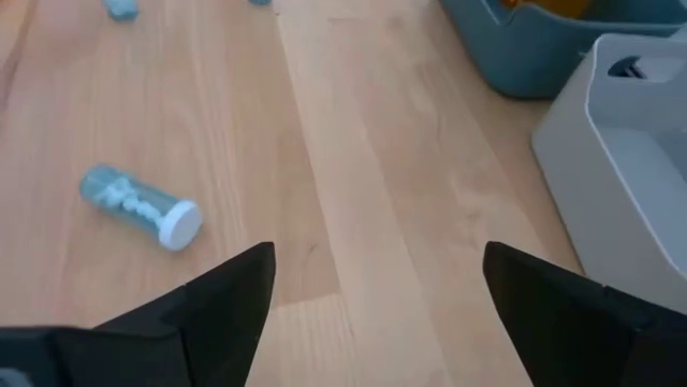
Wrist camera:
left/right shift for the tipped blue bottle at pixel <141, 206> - left by 4.7 inches
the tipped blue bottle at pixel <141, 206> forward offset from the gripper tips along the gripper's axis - 2.9 inches
